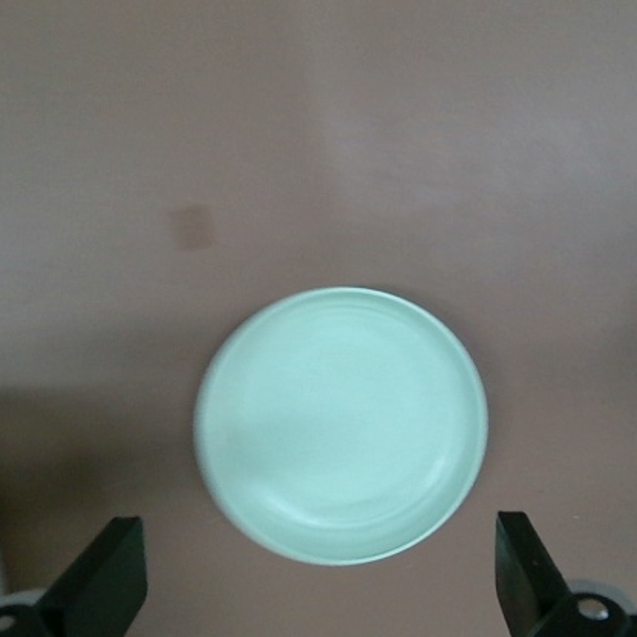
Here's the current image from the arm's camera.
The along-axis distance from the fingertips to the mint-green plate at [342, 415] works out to 26.3 cm.
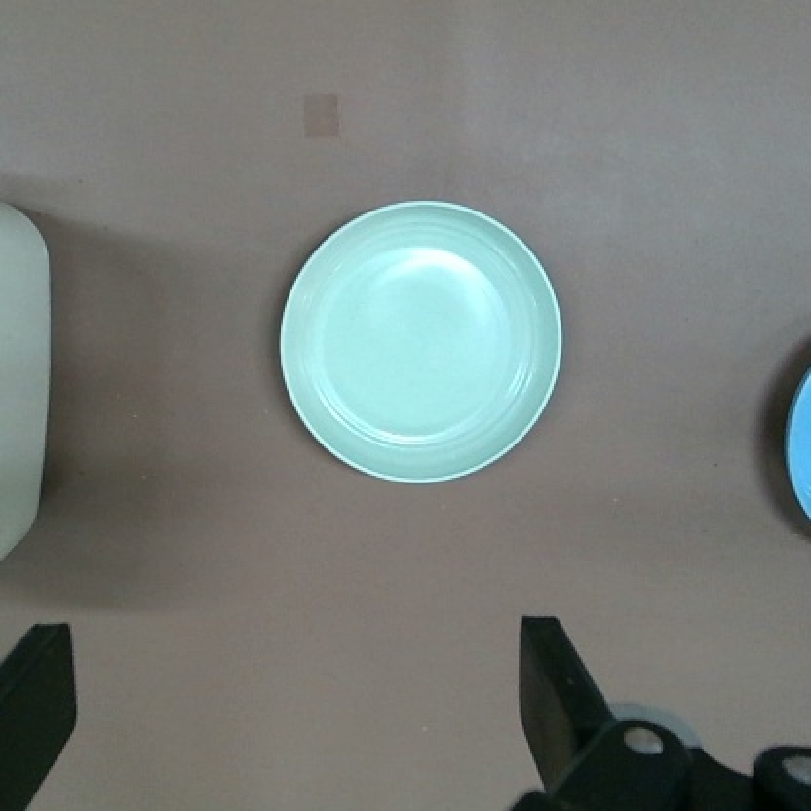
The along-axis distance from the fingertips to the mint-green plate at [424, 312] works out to 38.8 cm.
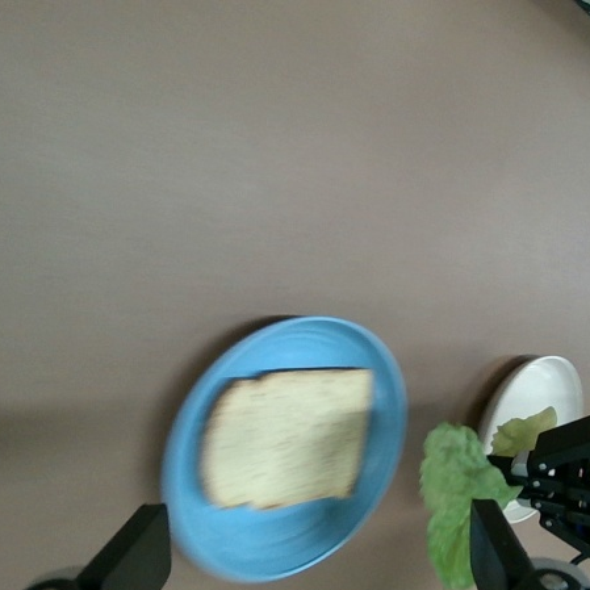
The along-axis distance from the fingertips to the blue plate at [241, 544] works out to 19.3 cm.
